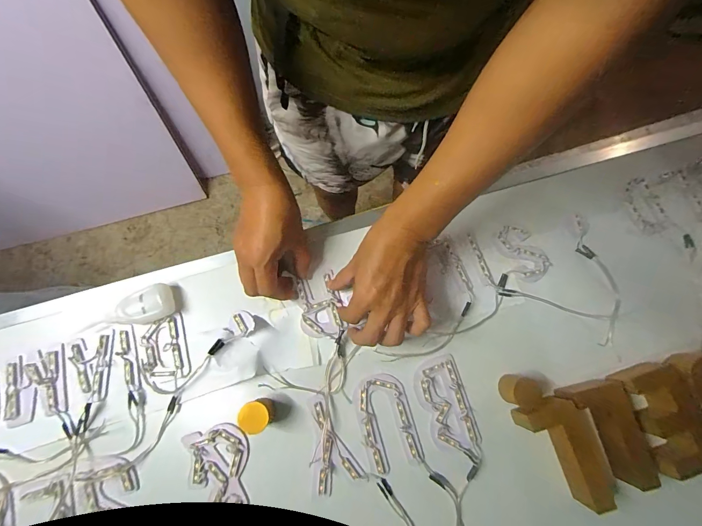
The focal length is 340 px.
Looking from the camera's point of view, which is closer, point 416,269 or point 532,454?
point 416,269

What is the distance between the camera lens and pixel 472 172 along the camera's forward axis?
1.016ft

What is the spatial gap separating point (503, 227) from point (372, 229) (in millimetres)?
205

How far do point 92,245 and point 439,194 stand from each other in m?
1.363

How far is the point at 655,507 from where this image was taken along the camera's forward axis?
40.7cm

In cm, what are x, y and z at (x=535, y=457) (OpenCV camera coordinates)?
(22.3, 23.4, 41.5)

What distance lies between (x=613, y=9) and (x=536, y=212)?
0.289 m

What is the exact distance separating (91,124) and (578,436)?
1530 millimetres

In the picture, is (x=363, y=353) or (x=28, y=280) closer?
(x=363, y=353)

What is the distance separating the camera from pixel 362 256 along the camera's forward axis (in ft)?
1.250

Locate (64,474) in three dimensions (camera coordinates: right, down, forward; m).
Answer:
(-0.326, 0.241, 0.392)

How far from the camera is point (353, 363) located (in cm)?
43.0

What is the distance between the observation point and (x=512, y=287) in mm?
451

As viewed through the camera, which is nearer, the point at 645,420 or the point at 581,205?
the point at 645,420

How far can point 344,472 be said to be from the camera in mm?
397

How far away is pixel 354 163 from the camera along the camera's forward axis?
0.559 meters

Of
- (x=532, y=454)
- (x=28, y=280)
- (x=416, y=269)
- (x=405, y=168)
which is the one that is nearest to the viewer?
(x=416, y=269)

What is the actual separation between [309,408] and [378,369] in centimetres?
9.5

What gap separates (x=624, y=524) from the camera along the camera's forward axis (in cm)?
39.7

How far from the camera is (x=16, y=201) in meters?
1.078

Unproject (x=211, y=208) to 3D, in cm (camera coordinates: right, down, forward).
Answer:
(-52.2, -20.4, 129.0)

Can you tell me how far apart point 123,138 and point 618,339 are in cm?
157.2

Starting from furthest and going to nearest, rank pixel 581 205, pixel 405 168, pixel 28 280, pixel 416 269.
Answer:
pixel 28 280, pixel 405 168, pixel 581 205, pixel 416 269
